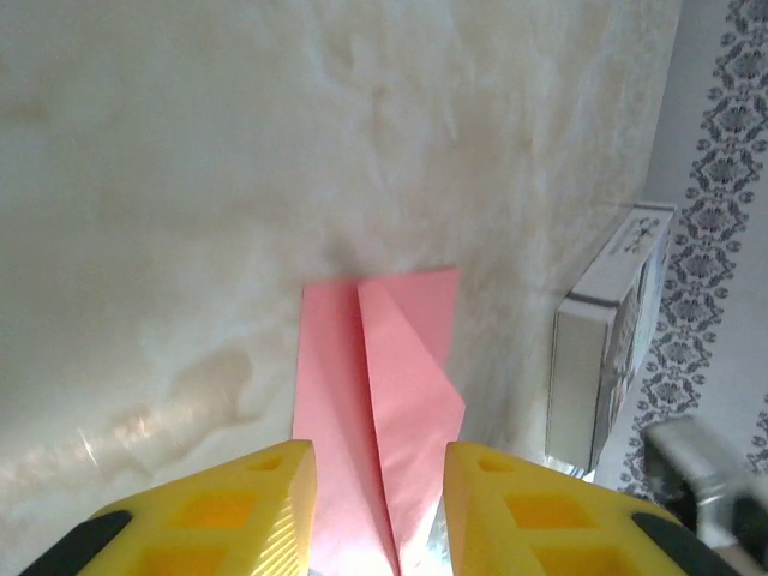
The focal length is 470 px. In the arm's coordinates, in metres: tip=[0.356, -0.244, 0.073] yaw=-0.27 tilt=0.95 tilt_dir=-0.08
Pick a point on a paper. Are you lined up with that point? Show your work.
Paper: at (379, 408)
Spot straight below the gripper: (206, 381)
Gap right in the image ≈ 0.071 m
Gap up in the image ≈ -0.040 m
Image right, in the arm's axes = (cos(yaw), sin(yaw)) = (cos(-0.27), sin(-0.27)) = (0.964, -0.267)
Image up, in the arm's axes = (-sin(yaw), cos(yaw)) = (0.267, 0.964)
Move = gap right × image right + gap up × image up = 0.071 × (0.964, -0.267) + (-0.040) × (0.267, 0.964) = (0.058, -0.058) m
New position = tip + move = (0.356, -0.244) + (0.058, -0.058) = (0.414, -0.302) m
Distance to move = √(0.058² + (-0.058)²) = 0.082 m
Lined up (within 0.02 m)? 0.082 ≥ 0.02, so no
